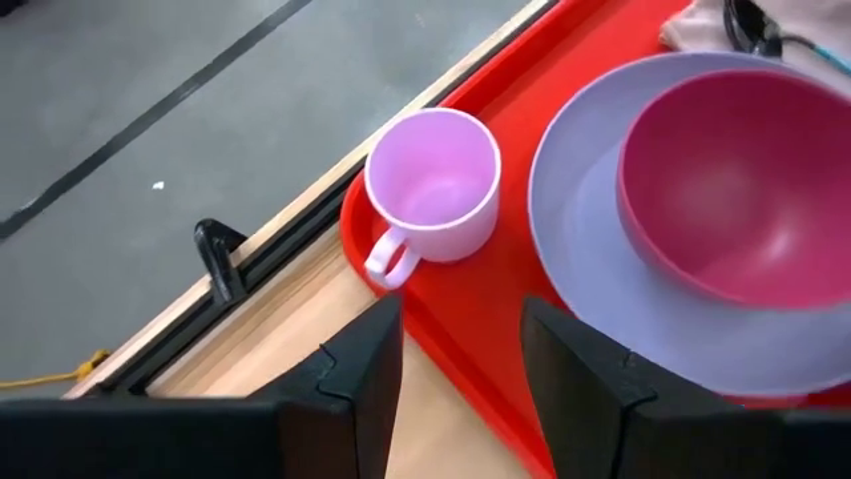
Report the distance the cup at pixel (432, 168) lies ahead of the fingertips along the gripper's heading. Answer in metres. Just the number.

0.239

